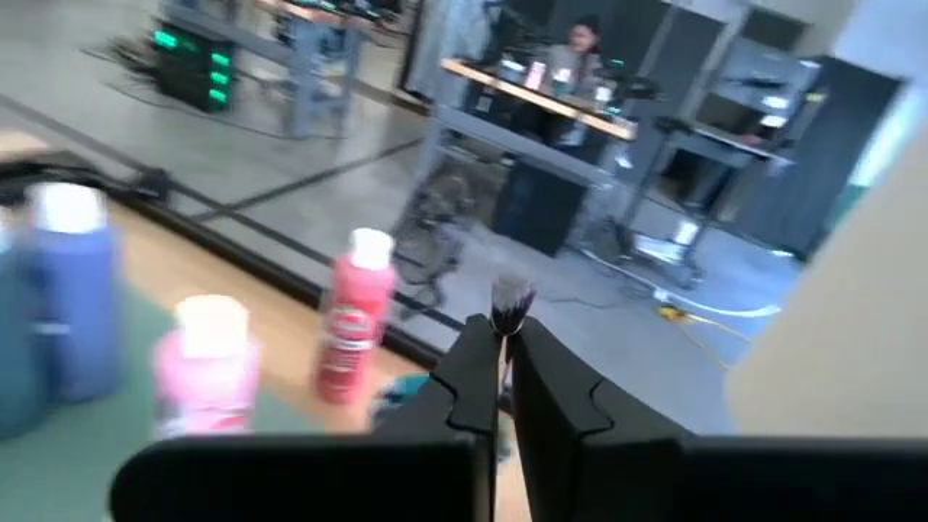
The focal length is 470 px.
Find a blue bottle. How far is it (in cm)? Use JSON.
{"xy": [76, 263], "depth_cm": 29.8}
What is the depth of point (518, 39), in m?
3.413
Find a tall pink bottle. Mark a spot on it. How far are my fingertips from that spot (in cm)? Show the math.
Where the fingertips would meet: pixel (507, 337), depth ≈ 10.9 cm
Tall pink bottle: pixel (366, 274), depth ≈ 37.0 cm
Forward = object depth - fingertip depth = 37.0 - 10.9 = 26.1 cm
Right of the fingertips ≈ -8.5 cm
Down from the fingertips ≈ -0.5 cm
Total distance = √(forward² + right² + down²) = √(26.1² + (-8.5)² + (-0.5)²) = 27.5 cm
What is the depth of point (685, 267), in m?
3.201
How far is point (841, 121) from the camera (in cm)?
381.0
